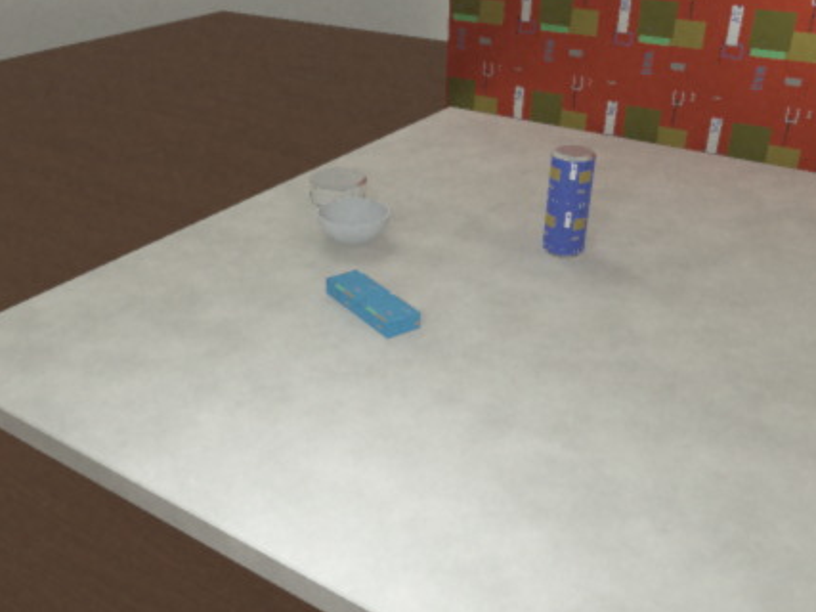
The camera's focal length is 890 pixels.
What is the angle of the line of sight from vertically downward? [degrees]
62 deg
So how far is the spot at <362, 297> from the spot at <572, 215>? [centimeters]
30.0 cm
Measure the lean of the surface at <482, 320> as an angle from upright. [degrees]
90 deg
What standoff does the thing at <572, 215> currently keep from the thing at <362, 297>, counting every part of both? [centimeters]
24.9 cm
